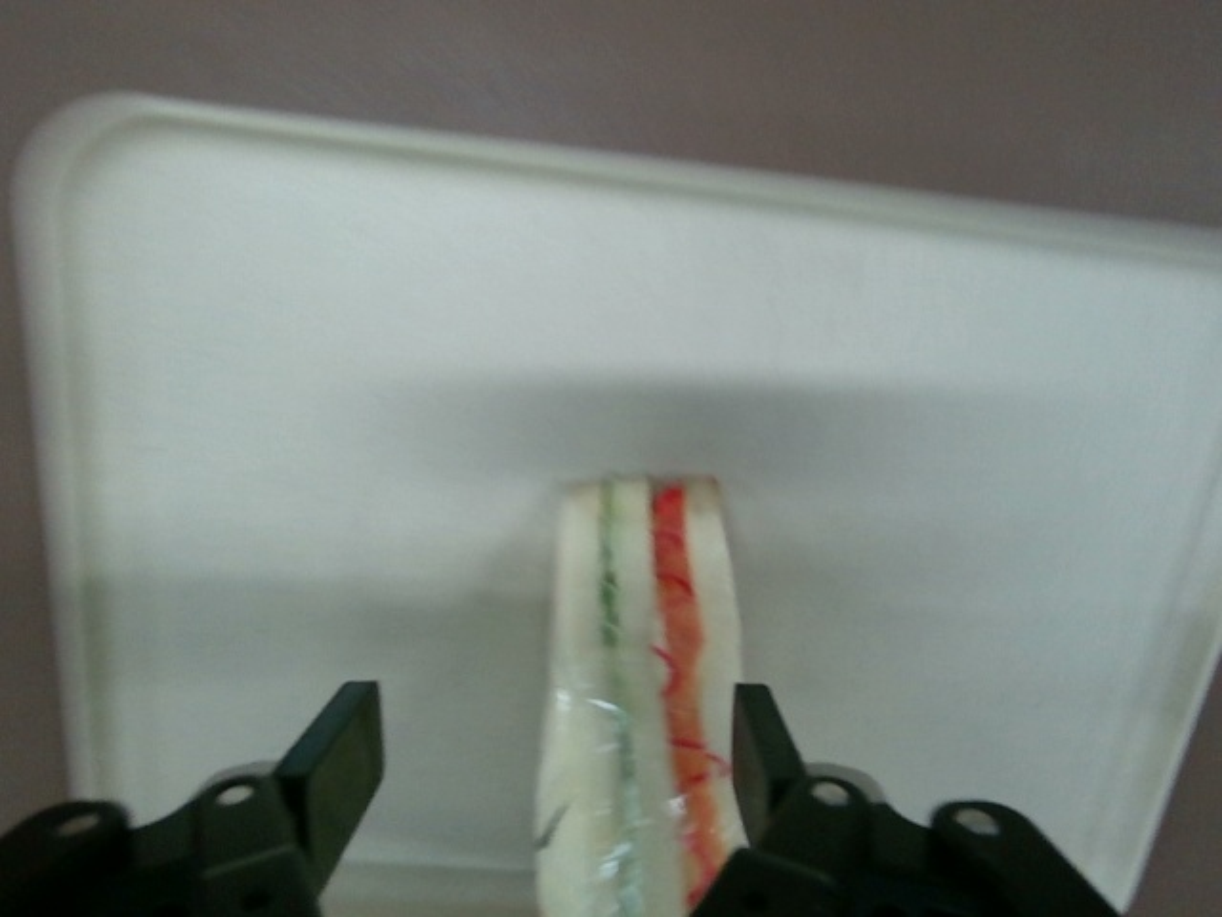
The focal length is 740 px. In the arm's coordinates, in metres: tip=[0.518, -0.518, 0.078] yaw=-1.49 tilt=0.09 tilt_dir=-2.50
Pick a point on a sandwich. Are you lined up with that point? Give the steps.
Sandwich: at (646, 650)
Going straight down, the gripper lands at: (565, 597)
Gap right in the image: about 0.022 m
Gap up in the image: about -0.008 m
Image right, in the arm's axes = (cos(yaw), sin(yaw)) = (cos(-1.49), sin(-1.49)) = (0.081, -0.997)
Image up, in the arm's axes = (-sin(yaw), cos(yaw)) = (0.997, 0.081)
Move = gap right * image right + gap up * image up = 0.022 * (0.081, -0.997) + (-0.008) * (0.997, 0.081) = (-0.006, -0.023) m
Goal = tip + move = (0.518, -0.518) + (-0.006, -0.023) = (0.512, -0.541) m
Length of the move = sqrt((-0.006)^2 + (-0.023)^2) = 0.024 m
Lined up (within 0.02 m)? 0.024 >= 0.02, so no
